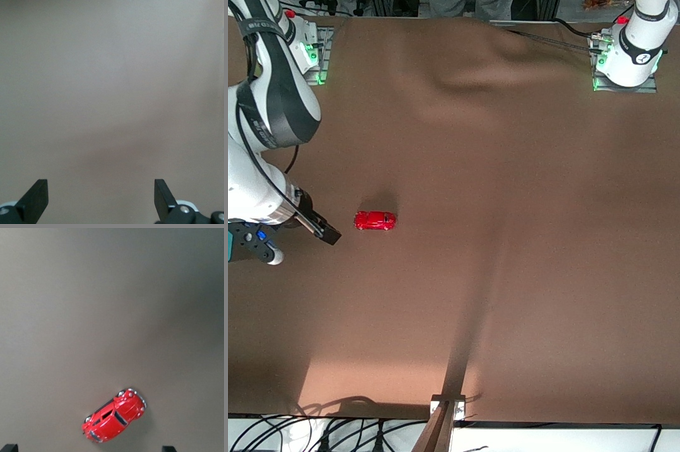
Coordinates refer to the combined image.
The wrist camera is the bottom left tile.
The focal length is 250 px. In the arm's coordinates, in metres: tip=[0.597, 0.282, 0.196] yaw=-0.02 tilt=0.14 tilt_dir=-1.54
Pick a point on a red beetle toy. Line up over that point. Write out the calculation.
Red beetle toy: pixel (115, 416)
Spot straight below the gripper: (98, 369)
Gap right in the picture ≈ 0.023 m
Gap up in the picture ≈ -0.062 m
Picture right, in the arm's axes = (cos(yaw), sin(yaw)) = (cos(-0.02), sin(-0.02)) = (1.000, -0.020)
Picture up, in the arm's axes = (-sin(yaw), cos(yaw)) = (0.020, 1.000)
Move = gap right × picture right + gap up × picture up = 0.023 × (1.000, -0.020) + (-0.062) × (0.020, 1.000) = (0.022, -0.062) m
Target = tip + move = (0.597, 0.282) + (0.022, -0.062) = (0.619, 0.220) m
Length of the move = √(0.022² + (-0.062)²) = 0.066 m
Lined up already (within 0.02 m)? 0.066 ≥ 0.02, so no
